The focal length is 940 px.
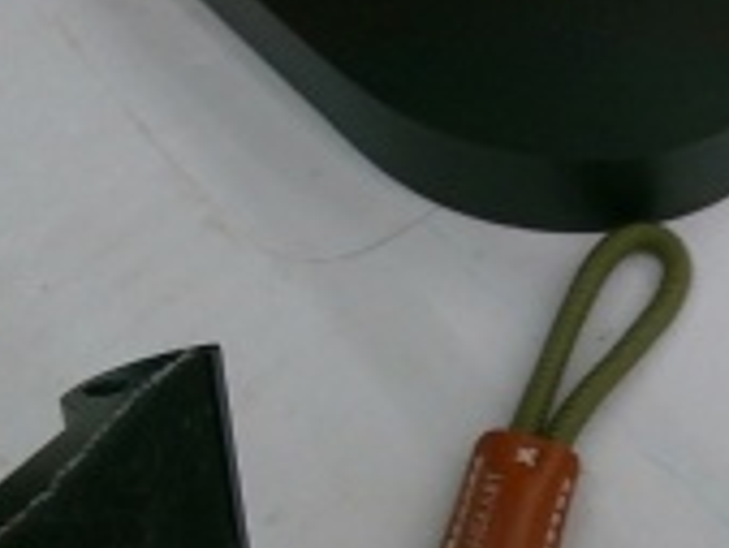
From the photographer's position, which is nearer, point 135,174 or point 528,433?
point 528,433

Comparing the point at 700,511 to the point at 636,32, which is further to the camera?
the point at 636,32

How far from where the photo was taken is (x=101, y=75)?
283 millimetres

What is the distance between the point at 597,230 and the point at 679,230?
2.1cm

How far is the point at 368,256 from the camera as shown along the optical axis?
0.782 ft

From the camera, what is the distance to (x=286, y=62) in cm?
26.0

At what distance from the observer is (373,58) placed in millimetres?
273

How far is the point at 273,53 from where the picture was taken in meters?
0.264

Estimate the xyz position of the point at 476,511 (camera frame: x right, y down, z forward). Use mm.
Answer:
(22, 48, 186)

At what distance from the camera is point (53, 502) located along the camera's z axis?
6.8 cm

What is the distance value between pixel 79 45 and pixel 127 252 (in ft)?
0.246

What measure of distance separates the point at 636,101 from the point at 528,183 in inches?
2.13

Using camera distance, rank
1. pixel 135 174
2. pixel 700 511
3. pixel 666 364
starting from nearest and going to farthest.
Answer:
pixel 700 511, pixel 666 364, pixel 135 174

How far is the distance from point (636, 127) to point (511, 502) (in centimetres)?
11.5

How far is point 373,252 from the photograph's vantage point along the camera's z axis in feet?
0.783

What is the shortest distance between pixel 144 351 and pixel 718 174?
14.2 cm

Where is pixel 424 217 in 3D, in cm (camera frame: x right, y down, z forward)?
(1.6, -1.4, 24.2)

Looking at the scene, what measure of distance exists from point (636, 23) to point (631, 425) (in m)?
0.126

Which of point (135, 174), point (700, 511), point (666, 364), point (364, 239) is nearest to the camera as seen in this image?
point (700, 511)

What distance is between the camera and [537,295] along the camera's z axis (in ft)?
0.738

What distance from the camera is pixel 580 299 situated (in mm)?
215

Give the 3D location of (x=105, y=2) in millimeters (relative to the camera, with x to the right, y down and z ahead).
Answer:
(-72, -78, 299)

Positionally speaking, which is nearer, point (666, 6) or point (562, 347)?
point (562, 347)
